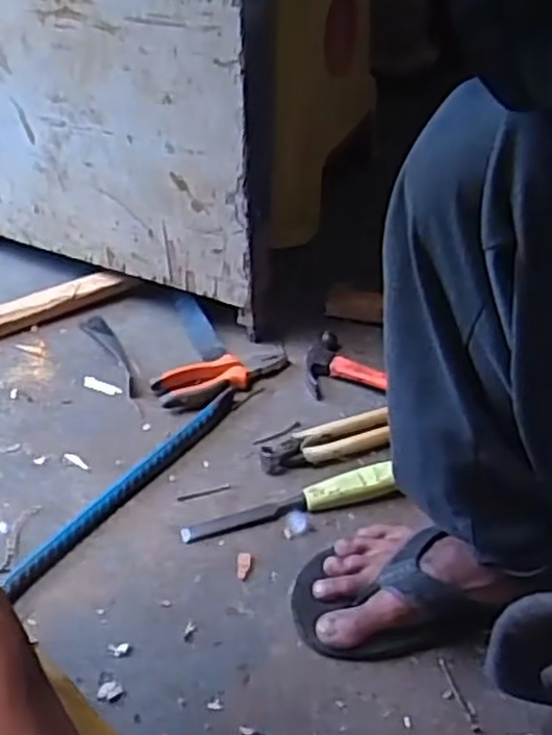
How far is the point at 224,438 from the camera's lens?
0.837 m

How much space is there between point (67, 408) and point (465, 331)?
1.675 feet

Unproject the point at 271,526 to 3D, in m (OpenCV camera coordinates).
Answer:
(-0.004, 0.150, 0.751)

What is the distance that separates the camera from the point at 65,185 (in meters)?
0.926

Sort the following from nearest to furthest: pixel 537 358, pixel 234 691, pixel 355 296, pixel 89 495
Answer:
pixel 537 358 < pixel 234 691 < pixel 89 495 < pixel 355 296

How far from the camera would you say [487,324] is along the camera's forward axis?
466mm

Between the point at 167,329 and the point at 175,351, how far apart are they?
1.50 inches

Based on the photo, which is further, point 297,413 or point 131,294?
point 131,294

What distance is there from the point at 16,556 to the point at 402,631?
349 mm

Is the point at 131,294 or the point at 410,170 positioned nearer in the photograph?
the point at 410,170

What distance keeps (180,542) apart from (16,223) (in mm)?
499

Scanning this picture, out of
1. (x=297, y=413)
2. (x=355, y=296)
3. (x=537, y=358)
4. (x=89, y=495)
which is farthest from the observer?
(x=355, y=296)

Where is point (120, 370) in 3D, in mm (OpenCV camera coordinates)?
(-178, 3, 905)

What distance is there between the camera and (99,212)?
93.0 cm

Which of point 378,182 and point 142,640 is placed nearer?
point 142,640

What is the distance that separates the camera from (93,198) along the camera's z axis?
920 mm

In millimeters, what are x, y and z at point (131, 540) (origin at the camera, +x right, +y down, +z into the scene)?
(-133, 160, 734)

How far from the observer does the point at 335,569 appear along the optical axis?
69.4 cm

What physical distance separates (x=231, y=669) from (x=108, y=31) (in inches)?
23.79

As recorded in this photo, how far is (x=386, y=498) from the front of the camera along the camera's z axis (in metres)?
0.781

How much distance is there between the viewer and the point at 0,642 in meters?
0.254

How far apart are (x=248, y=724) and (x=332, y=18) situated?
2.653 ft

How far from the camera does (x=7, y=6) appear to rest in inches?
31.73
